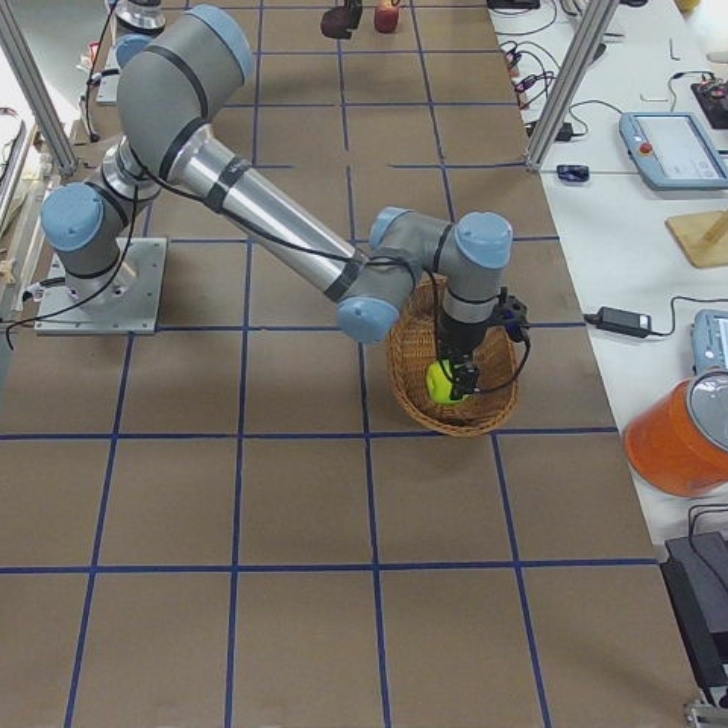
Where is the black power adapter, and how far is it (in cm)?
(628, 322), 125.0 cm
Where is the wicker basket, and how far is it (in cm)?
(414, 342), 114.4 cm
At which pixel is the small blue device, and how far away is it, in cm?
(566, 172), 149.8 cm
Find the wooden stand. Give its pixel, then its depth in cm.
(712, 238), 136.7 cm
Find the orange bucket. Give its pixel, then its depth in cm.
(696, 434), 92.8 cm
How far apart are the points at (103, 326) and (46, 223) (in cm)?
24.4
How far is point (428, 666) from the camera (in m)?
0.873
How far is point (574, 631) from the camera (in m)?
0.894
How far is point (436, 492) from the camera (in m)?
1.007
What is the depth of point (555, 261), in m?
1.269
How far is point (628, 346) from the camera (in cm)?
124.4
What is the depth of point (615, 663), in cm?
87.1
